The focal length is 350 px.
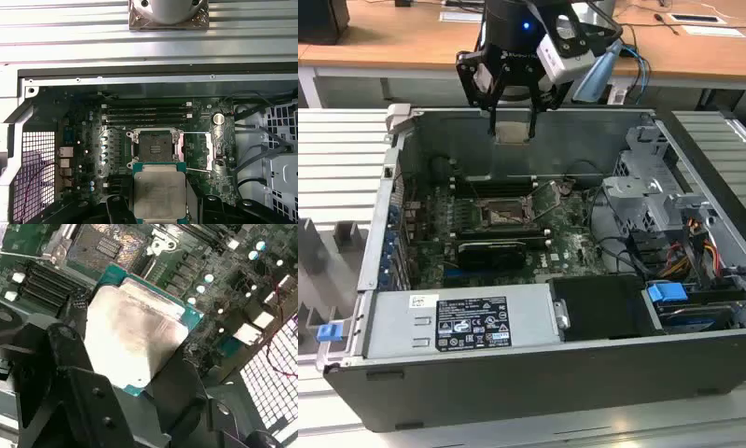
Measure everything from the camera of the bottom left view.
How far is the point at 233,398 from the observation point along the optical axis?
32.3cm

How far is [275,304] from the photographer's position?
335mm

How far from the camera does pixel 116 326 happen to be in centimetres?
14.3

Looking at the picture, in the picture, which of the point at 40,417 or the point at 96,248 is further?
the point at 96,248

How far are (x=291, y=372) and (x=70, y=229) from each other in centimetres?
21.3

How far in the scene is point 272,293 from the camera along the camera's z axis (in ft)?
1.075

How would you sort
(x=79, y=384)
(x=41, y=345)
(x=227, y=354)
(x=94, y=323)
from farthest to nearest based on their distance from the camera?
(x=227, y=354) → (x=94, y=323) → (x=41, y=345) → (x=79, y=384)

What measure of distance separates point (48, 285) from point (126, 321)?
7.76 inches

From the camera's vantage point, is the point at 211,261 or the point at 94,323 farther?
the point at 211,261

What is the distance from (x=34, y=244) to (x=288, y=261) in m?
0.226

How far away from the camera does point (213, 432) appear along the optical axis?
0.336 feet

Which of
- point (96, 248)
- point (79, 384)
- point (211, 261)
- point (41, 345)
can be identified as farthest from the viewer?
point (211, 261)

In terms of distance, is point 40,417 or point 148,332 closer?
point 40,417

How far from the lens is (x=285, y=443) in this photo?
26.0 centimetres

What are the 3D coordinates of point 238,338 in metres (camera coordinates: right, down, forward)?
(0.082, 0.003, 0.334)

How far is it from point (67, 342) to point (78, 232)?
0.690ft

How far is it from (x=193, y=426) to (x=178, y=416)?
1.3 centimetres

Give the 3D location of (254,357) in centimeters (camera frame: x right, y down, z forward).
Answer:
(9.7, 2.1, 33.6)

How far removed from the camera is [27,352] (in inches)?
3.98

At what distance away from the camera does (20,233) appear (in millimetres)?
292

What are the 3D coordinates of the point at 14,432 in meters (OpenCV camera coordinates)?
(-0.087, 0.063, 0.213)

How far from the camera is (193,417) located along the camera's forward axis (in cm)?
11.9

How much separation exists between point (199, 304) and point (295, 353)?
0.315ft
